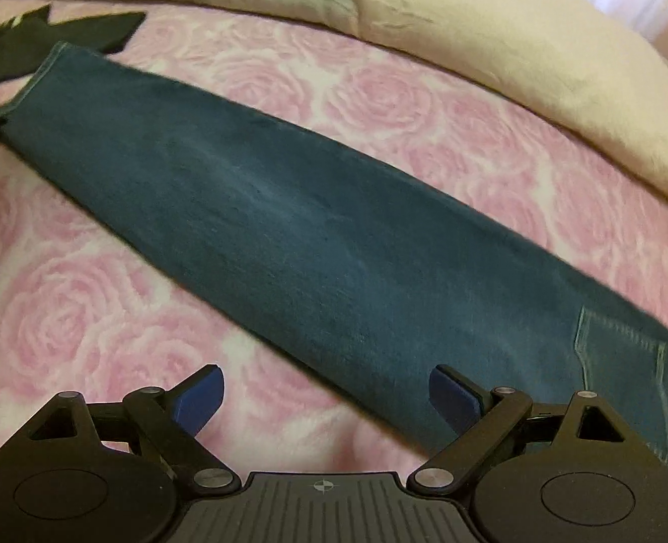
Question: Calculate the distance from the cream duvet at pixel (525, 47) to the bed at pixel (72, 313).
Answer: 578 mm

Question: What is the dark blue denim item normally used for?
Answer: Wearing on the legs

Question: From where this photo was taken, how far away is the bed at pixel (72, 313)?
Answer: 224 mm

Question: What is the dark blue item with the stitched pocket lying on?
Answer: A pink and white sheet

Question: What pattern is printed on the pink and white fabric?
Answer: It is printed with large rose flowers.

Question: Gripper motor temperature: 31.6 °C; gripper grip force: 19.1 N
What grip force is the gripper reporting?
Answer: The gripper is reporting a grip force of 19.1 N.

